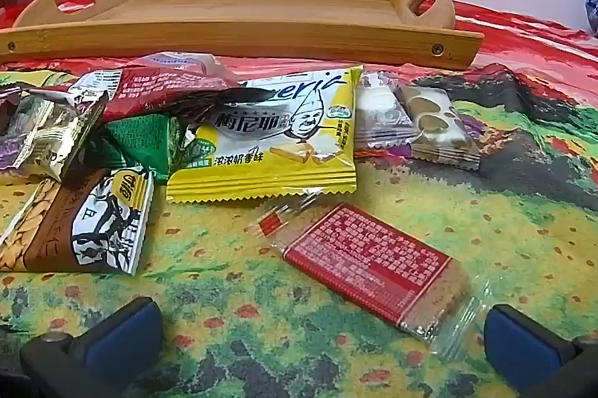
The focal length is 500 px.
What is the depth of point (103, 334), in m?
0.096
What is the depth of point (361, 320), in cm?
15.4
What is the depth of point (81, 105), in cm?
22.1
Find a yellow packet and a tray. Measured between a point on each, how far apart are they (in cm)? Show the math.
Yellow packet: at (286, 145), depth ≈ 18.9 cm
Tray: at (175, 27), depth ≈ 31.8 cm
Offset in the image plane ≈ 12.7 cm
Depth offset = 31.8 - 18.9 = 12.9 cm
Total distance = √(offset in the image plane² + depth offset²) = √(12.7² + 12.9²) = 18.1 cm
